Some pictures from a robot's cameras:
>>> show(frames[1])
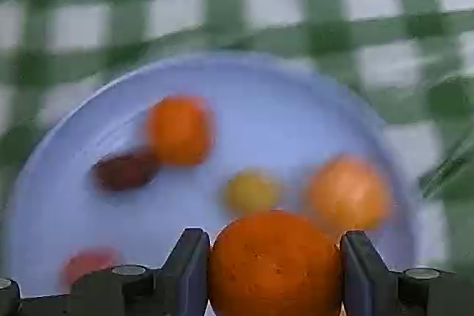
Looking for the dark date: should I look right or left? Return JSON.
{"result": "left"}
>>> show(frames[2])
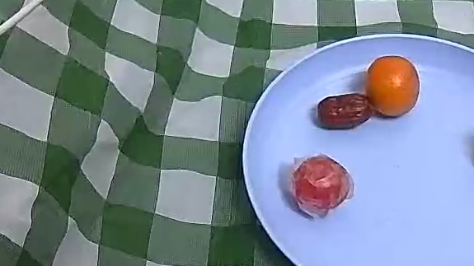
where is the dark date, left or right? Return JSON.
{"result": "right"}
